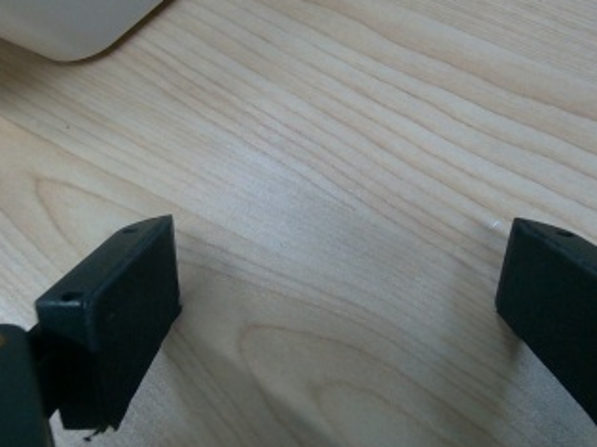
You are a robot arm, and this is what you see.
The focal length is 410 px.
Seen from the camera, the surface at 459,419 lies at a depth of 8.9 cm.
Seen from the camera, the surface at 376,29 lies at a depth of 14.8 cm.
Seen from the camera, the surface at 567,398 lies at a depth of 9.1 cm.
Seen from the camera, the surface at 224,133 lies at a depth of 12.6 cm.
